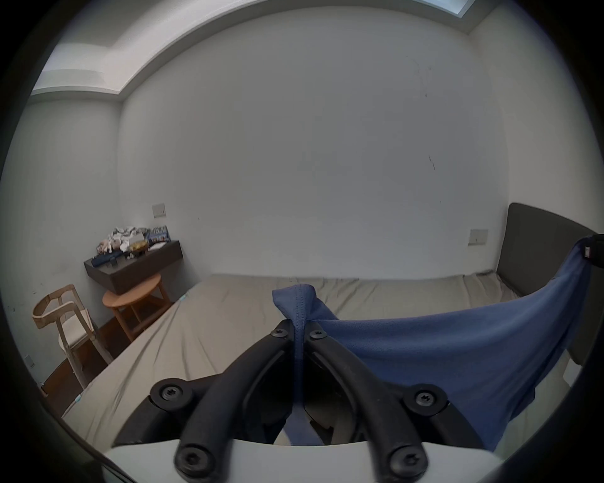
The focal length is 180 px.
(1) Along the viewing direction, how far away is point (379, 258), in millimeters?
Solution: About 903 millimeters
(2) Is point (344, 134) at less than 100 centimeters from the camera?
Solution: Yes
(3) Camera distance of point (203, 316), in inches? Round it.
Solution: About 28 inches
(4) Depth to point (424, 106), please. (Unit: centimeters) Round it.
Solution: About 60 centimeters
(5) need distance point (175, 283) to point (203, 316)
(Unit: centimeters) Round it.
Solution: About 86 centimeters
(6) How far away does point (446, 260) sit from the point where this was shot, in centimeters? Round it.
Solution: About 83 centimeters
